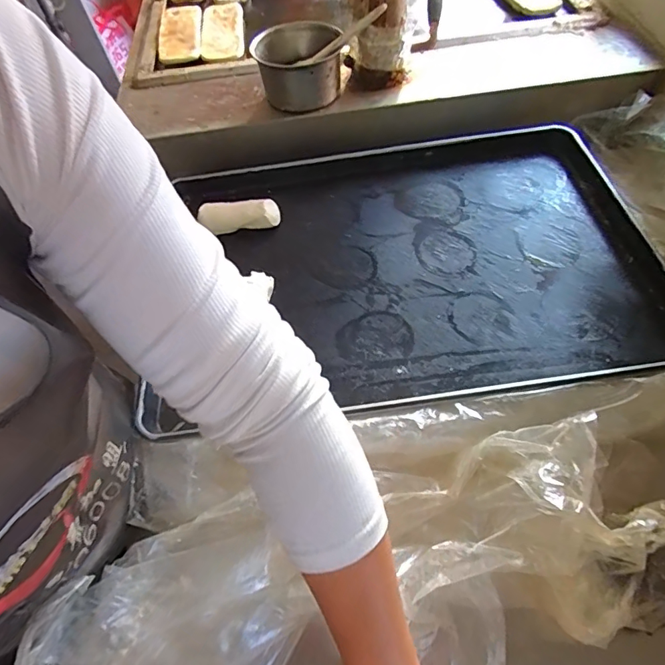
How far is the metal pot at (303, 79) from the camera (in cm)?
67.1
